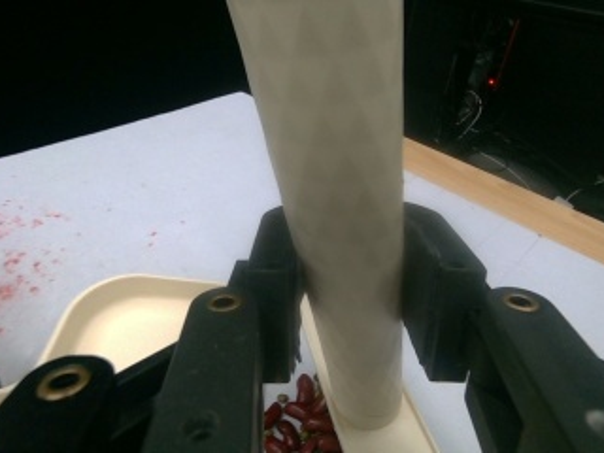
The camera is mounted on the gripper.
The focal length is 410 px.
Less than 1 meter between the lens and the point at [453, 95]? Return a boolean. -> False
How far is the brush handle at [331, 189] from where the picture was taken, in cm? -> 7
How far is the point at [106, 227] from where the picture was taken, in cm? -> 31
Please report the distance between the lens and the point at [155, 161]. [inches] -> 15
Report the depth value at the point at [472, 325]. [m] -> 0.07
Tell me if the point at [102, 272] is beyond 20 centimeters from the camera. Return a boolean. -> True
